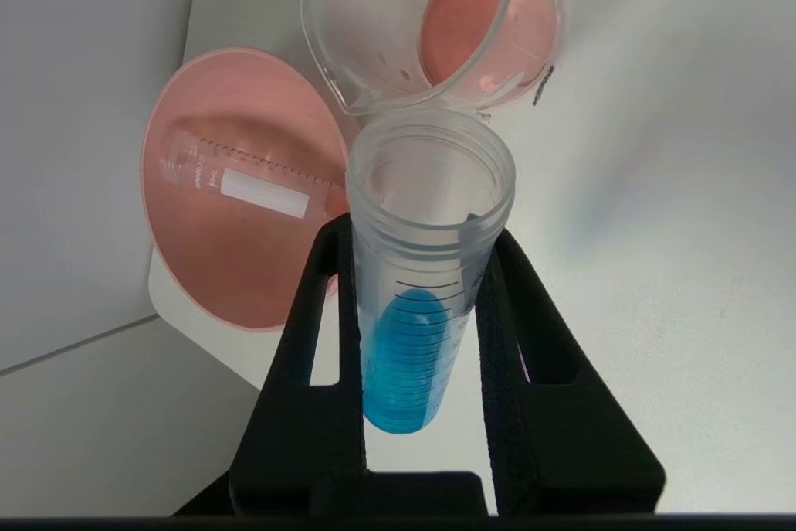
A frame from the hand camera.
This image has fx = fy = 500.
[request] How far apart are the bowl at (215, 283) and the blue tube at (424, 283) in real space, point to point?
[reply] approximately 227 millimeters
[request] Next: overall length of the emptied graduated tube at (245, 182).
[reply] approximately 102 millimeters
[request] Does the emptied graduated tube at (245, 182) have a width larger than 10 millimeters? Return a boolean.
[reply] true
[request] Ranking the emptied graduated tube at (245, 182) and the blue tube at (424, 283) by distance from the camera, which comes out farther?
[reply] the emptied graduated tube
